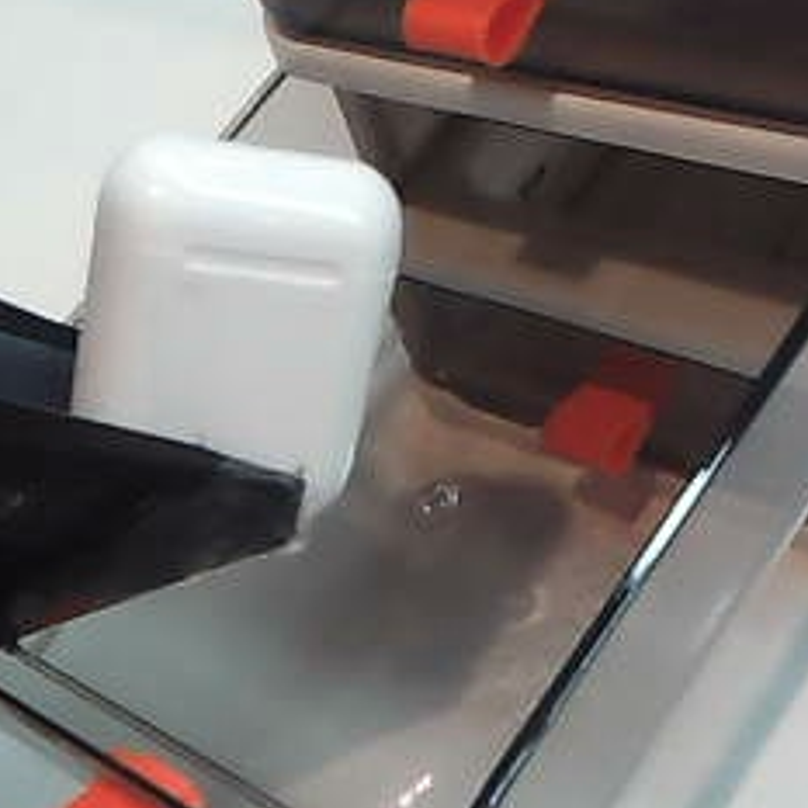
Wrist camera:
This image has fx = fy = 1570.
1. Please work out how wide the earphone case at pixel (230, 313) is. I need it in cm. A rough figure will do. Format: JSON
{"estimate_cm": 4}
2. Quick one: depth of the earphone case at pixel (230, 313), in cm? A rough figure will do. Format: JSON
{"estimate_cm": 21}
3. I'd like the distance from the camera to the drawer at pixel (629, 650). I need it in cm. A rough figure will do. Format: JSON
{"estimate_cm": 20}
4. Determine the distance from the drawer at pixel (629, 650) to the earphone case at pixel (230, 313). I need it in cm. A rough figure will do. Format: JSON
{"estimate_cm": 7}
